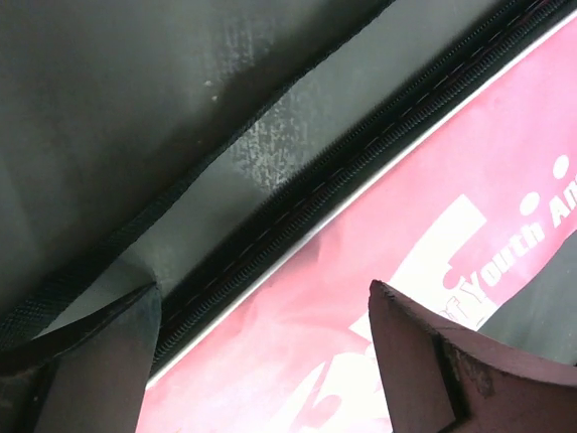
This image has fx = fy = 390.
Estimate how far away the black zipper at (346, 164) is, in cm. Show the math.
True size ≈ 1.9 cm
Edge pixels: (330, 146), (362, 183)
Apparent size = √((362 − 330)² + (183 − 146)²) = 49 px
Depth = focal length × true size ÷ apparent size = 390 × 1.9 ÷ 49 = 15.1 cm
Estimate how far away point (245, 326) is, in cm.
15.5
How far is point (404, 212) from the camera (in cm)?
16.8
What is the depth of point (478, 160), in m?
0.170
